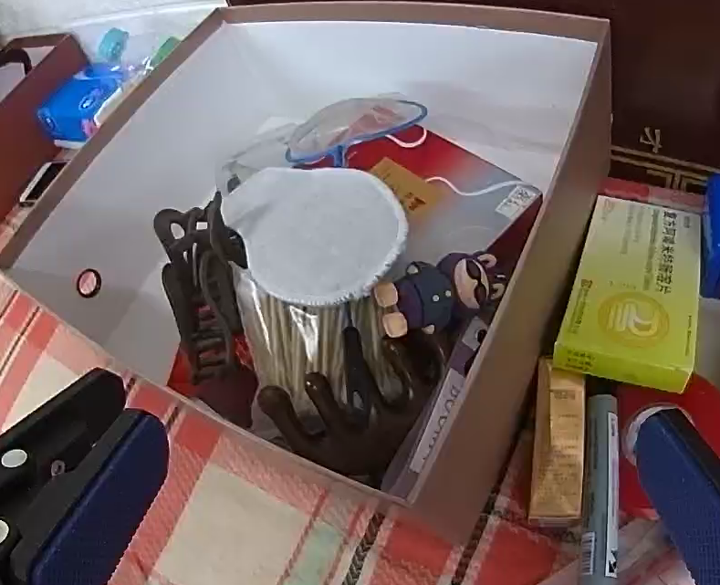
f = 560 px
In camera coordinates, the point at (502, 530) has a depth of 10.1 inches.
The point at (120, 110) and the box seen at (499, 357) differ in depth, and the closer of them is the box seen at (499, 357).
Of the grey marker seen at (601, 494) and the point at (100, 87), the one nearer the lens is the grey marker seen at (601, 494).
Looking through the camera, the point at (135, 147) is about 14.9 inches away.
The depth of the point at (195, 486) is 12.5 inches.
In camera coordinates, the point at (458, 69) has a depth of 13.5 inches.
